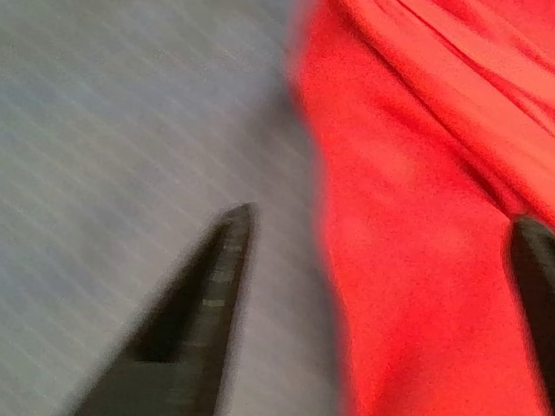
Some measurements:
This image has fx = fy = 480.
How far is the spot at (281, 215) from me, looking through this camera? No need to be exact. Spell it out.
Eighteen centimetres
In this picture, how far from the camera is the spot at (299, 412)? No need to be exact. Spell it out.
Eighteen centimetres
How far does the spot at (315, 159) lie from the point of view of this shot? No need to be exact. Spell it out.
Eighteen centimetres
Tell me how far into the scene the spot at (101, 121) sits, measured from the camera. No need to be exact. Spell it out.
Eighteen centimetres
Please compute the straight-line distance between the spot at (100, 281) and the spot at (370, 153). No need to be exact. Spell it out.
Eleven centimetres
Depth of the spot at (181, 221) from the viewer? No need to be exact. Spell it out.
Eighteen centimetres
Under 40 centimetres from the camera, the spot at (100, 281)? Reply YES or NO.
YES
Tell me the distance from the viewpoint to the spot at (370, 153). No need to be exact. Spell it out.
Eighteen centimetres
